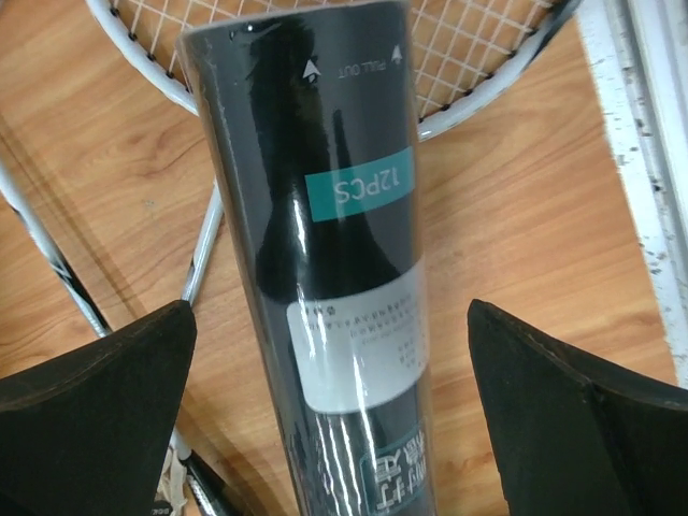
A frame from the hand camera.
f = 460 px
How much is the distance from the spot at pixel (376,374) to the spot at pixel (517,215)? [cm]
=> The distance from the spot at pixel (376,374) to the spot at pixel (517,215) is 10.1 cm.
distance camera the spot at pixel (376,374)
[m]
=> The z-distance from the camera to the spot at pixel (376,374) is 0.149 m.
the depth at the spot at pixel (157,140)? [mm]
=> In this image, the depth of the spot at pixel (157,140) is roughly 193 mm.
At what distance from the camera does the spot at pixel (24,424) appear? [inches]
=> From where the picture was taken, the spot at pixel (24,424) is about 2.6 in away.
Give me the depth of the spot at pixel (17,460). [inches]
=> From the lens, the spot at pixel (17,460) is about 2.6 in away.
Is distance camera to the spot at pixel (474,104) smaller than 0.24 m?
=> yes
